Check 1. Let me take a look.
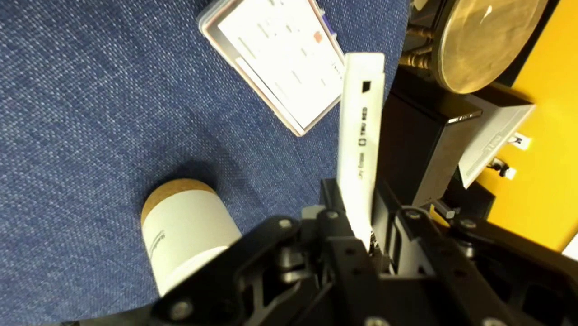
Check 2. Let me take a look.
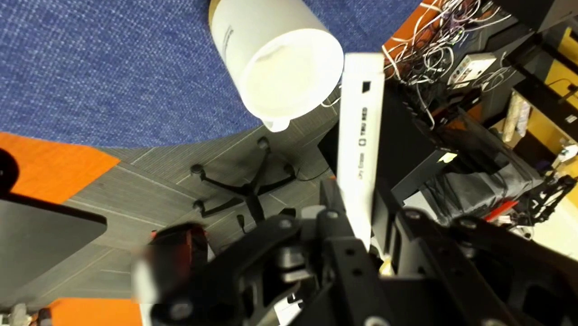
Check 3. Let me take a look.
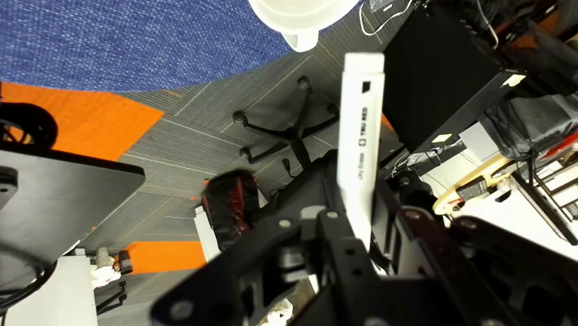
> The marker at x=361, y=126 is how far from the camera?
Estimated at 147 mm.
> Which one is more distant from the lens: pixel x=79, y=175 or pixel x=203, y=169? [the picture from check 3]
Pixel x=203, y=169 sits farther back.
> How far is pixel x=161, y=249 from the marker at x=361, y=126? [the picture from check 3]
Around 3189 mm, point to point.
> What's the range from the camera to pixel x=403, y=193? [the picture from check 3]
Pixel x=403, y=193 sits about 2544 mm away.
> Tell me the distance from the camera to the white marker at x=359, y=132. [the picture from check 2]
Looks like 148 mm.
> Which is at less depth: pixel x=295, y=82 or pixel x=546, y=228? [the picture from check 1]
That would be pixel x=295, y=82.
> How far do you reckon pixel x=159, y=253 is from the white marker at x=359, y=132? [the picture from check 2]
Straight line: 2198 mm.
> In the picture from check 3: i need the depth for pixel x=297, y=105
That's 1830 mm.
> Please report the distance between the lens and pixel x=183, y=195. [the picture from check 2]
1885 mm from the camera.
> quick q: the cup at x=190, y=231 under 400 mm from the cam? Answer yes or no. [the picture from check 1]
yes
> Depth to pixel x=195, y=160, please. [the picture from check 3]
Roughly 1923 mm.
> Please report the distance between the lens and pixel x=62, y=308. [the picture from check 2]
2515 mm, roughly.
